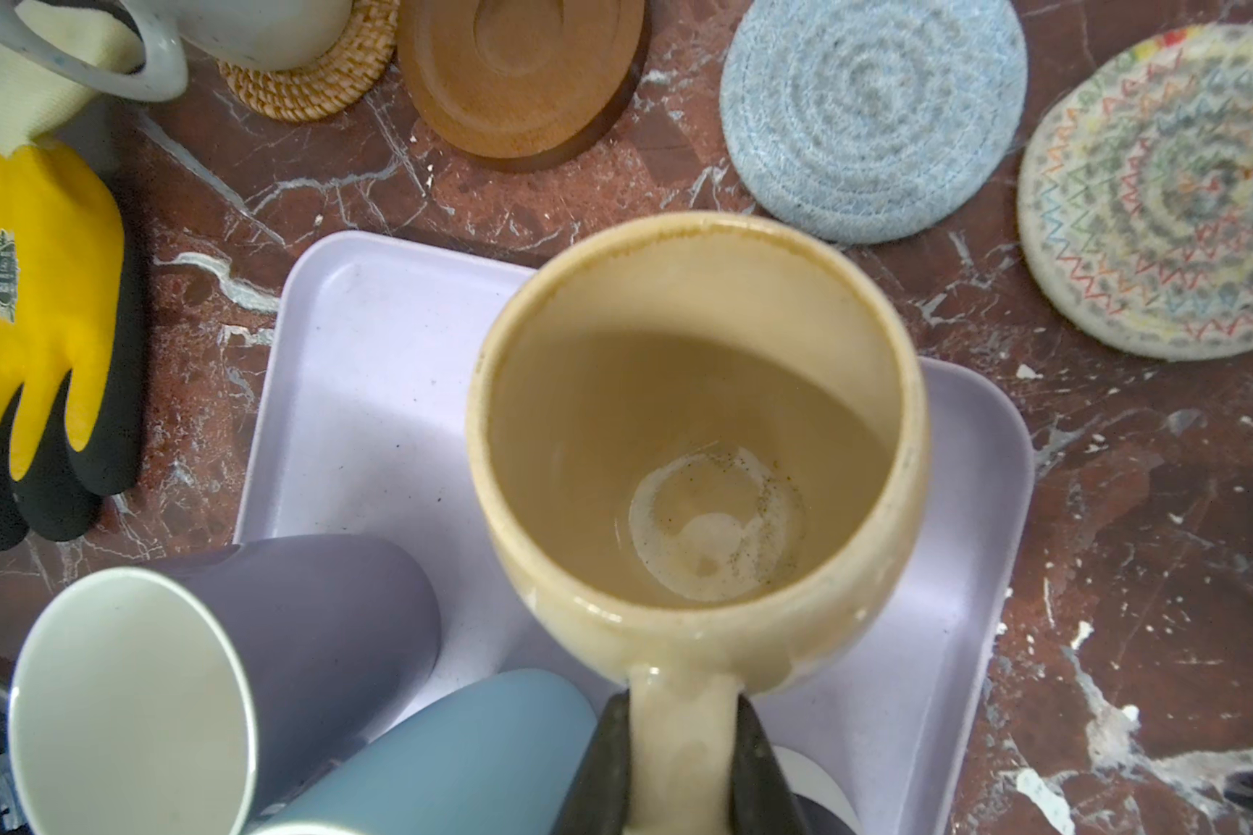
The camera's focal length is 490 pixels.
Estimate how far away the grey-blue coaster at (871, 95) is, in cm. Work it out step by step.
Real size ≈ 10.5 cm
Edges: (723, 121), (1017, 121)
Size in the image = 1017 − 723 = 294 px
Distance = focal length × real size / size in the image = 490 × 10.5 / 294 = 17.5 cm
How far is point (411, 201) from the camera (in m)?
0.223
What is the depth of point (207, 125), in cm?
24.2
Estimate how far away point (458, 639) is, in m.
0.215
